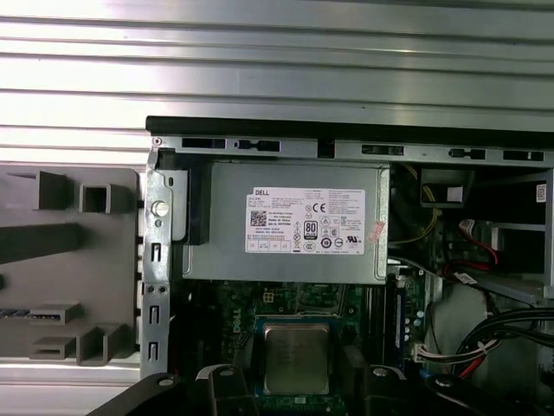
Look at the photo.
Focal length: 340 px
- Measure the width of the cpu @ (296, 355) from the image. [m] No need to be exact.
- About 0.03 meters across.
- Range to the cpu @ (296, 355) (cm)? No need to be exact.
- Maybe 15 centimeters.
